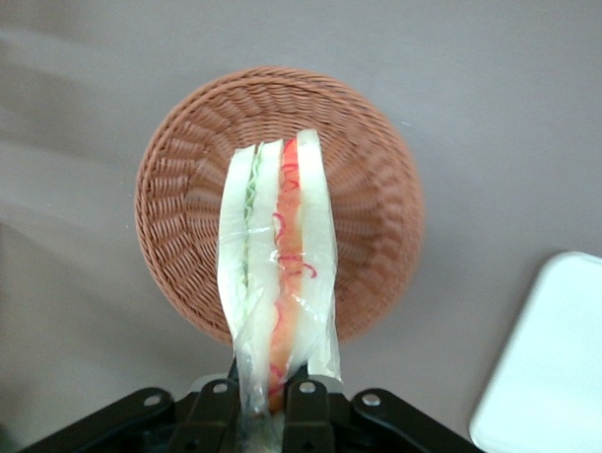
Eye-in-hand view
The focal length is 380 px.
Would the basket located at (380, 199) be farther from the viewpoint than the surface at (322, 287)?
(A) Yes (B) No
(A)
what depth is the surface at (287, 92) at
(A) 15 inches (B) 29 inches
(A)
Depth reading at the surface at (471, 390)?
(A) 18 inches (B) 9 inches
(A)
